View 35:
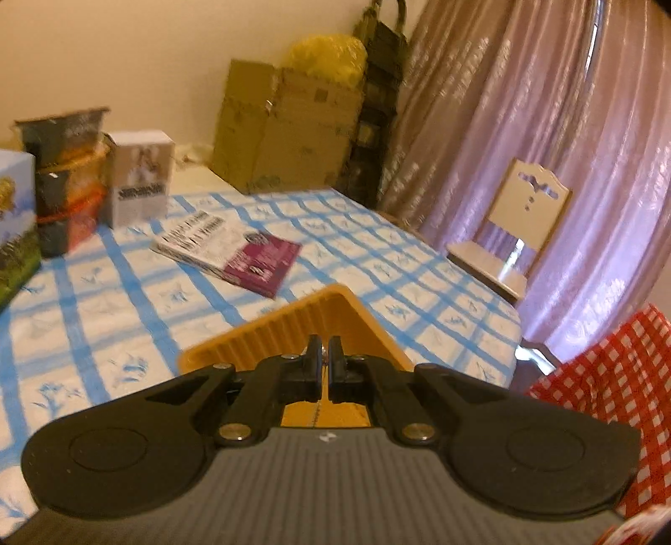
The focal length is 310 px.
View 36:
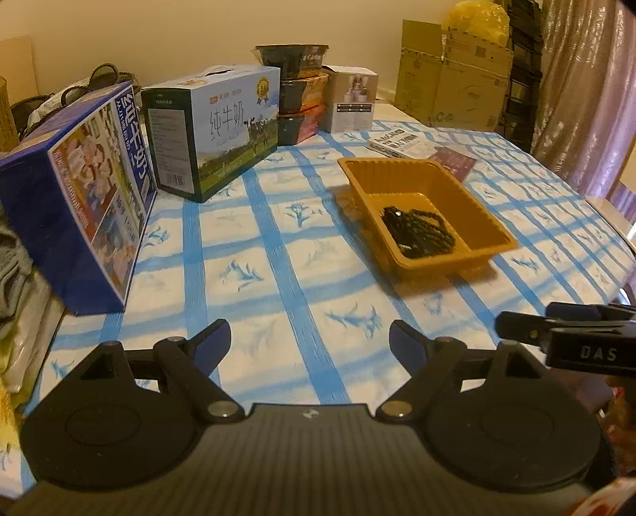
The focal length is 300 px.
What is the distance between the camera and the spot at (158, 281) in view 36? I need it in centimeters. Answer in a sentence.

From where the picture was taken, the spot at (158, 281) in view 36 is about 35.6 centimetres away.

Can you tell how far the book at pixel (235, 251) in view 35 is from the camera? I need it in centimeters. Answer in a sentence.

From the lens, the book at pixel (235, 251) in view 35 is about 57.8 centimetres away.

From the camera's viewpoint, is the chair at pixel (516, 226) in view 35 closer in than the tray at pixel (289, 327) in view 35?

No.

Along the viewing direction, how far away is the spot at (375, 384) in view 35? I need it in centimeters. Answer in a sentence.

The camera sees the spot at (375, 384) in view 35 at a depth of 8.3 centimetres.

